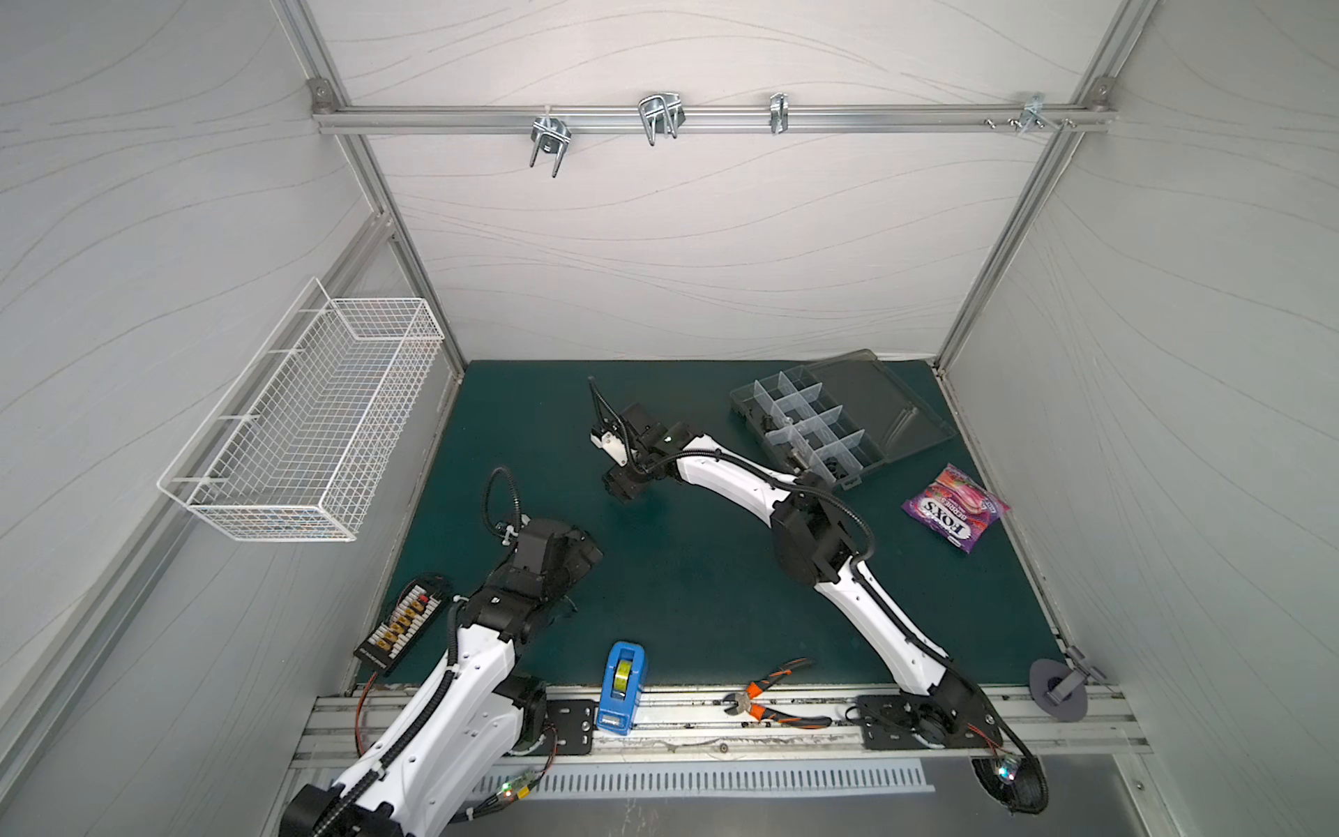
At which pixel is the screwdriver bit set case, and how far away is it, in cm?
(420, 597), 86.1 cm
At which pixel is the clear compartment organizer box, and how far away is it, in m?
(846, 410), 1.108 m
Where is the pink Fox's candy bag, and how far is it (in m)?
(958, 508), 0.966 m
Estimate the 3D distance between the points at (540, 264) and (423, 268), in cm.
24.7
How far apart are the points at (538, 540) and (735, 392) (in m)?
0.612
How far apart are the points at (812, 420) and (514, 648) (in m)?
0.728
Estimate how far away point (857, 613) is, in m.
0.657
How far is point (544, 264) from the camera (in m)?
1.055
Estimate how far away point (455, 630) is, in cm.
55.1
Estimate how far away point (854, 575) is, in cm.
65.9
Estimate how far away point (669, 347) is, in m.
1.265
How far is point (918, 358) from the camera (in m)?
1.275
